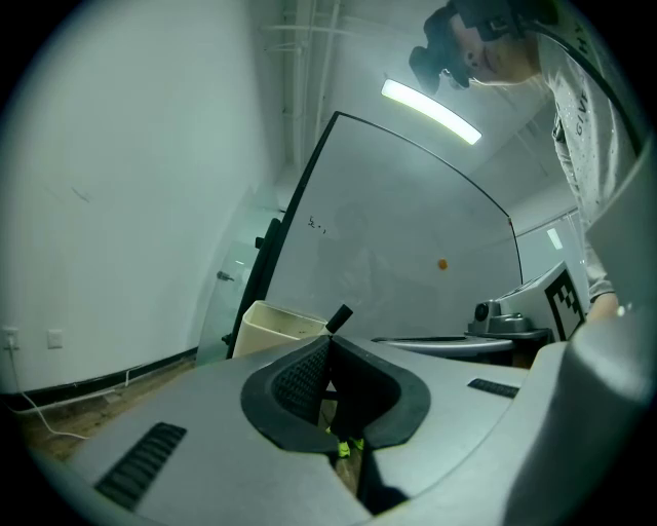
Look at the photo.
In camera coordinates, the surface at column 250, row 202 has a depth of 7 feet.
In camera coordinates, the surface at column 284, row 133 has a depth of 7 feet.
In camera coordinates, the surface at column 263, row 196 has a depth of 8 feet.
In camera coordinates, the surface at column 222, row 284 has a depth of 5 feet.
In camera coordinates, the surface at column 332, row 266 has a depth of 1 foot.
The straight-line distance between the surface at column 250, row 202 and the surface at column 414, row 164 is 7 feet.
